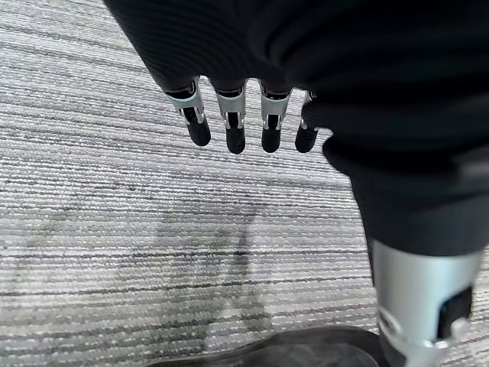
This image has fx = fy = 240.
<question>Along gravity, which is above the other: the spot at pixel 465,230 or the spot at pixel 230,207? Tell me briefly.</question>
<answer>It's the spot at pixel 465,230.</answer>
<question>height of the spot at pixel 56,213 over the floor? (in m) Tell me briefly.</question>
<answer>Its height is 0.000 metres.</answer>
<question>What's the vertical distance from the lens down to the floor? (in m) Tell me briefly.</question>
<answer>It's 0.208 metres up.</answer>
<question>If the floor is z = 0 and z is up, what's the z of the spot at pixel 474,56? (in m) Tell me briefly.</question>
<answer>Its height is 0.197 metres.</answer>
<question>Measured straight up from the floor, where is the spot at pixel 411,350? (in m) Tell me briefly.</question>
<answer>Its height is 0.138 metres.</answer>
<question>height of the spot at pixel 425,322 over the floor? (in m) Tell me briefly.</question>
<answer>It's 0.148 metres up.</answer>
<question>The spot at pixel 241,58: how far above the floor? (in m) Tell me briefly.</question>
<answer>Its height is 0.168 metres.</answer>
